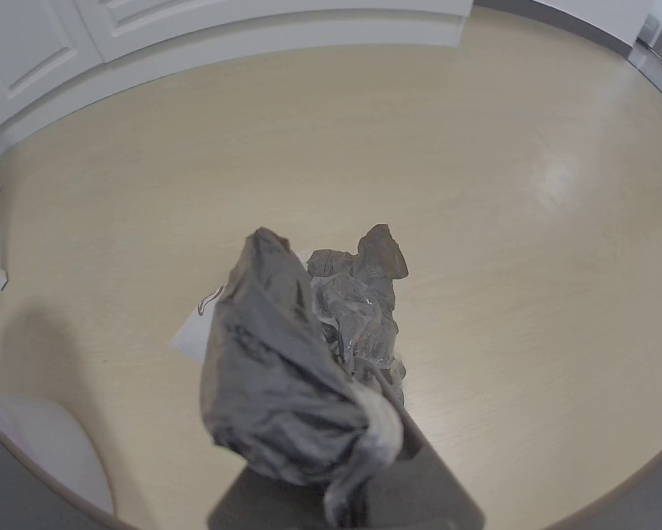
the point at 167,429 camera distance:
19.1 centimetres
the point at 243,160 distance to camera:
30.1 centimetres
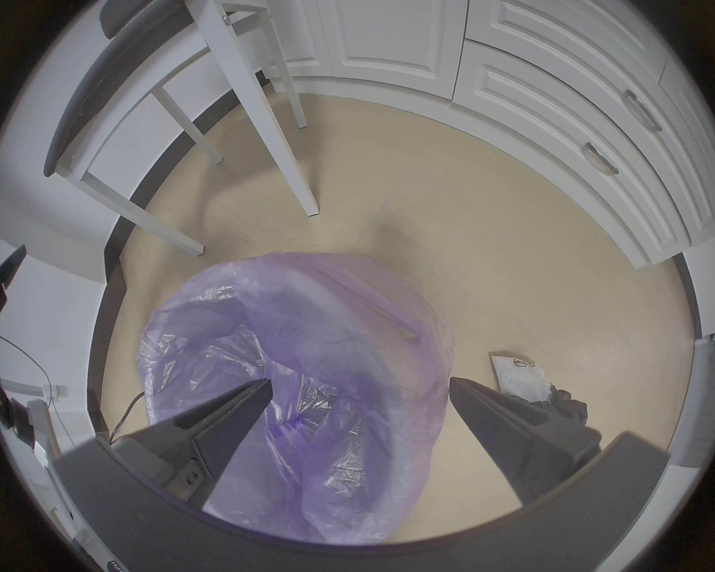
the point at 367,155 camera distance:
43.4 centimetres
the point at 408,148 distance to camera:
42.7 centimetres
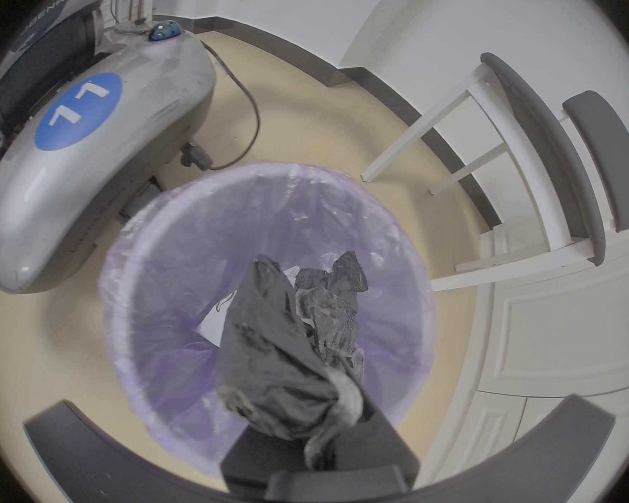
the point at 332,165 camera distance:
49.2 centimetres
the point at 167,186 distance to camera:
31.1 centimetres
